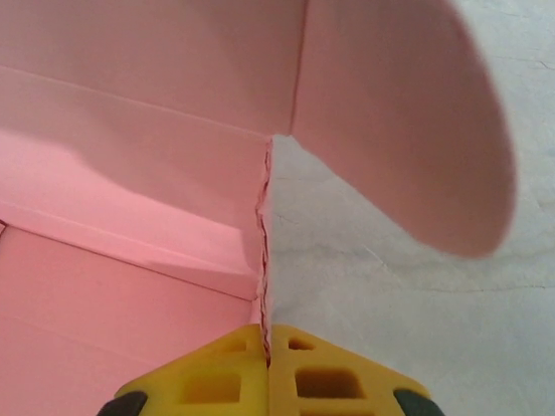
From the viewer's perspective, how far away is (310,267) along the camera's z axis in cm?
20.2

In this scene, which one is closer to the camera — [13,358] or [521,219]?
[13,358]

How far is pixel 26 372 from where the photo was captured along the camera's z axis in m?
0.18

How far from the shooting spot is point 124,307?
190mm

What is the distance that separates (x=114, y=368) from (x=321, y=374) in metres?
0.15

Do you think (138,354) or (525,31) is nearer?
(138,354)

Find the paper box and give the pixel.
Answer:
(146, 109)

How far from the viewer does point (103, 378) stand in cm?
18.1

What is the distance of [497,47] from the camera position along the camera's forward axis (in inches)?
9.79

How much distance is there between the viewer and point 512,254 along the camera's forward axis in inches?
8.13

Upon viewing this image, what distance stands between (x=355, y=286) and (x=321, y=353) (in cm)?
12.7

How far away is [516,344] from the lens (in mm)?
192

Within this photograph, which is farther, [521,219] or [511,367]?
[521,219]

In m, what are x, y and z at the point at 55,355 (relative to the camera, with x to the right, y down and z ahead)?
(-0.105, 0.070, 0.182)

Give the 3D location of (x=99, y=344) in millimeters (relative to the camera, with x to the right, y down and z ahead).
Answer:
(-85, 65, 185)

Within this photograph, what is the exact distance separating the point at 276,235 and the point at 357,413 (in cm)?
15.0

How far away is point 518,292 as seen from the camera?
200mm

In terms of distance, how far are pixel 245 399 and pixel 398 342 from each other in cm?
14.8
